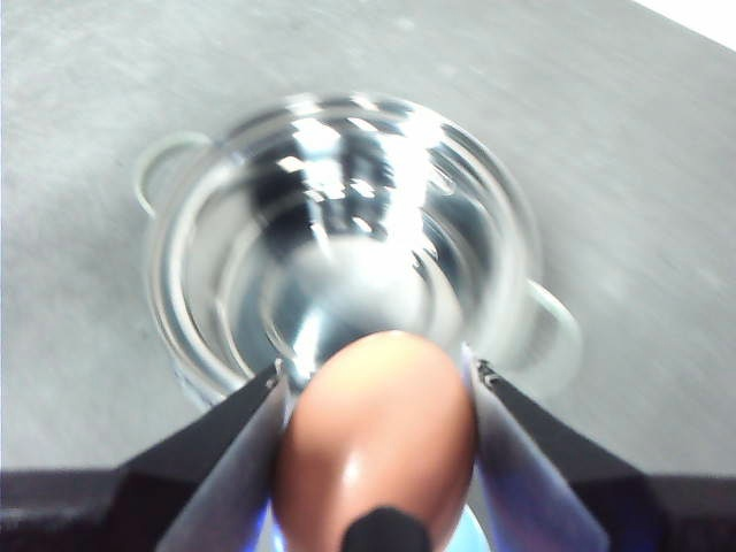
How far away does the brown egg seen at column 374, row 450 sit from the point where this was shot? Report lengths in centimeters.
9.5 cm
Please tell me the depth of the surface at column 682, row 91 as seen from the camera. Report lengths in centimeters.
54.6 cm
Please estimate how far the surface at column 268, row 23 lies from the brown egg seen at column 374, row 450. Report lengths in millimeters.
584 mm
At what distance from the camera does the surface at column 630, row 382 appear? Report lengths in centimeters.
42.3 cm
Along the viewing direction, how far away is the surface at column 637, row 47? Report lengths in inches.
22.4 in
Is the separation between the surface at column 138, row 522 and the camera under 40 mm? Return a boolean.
False
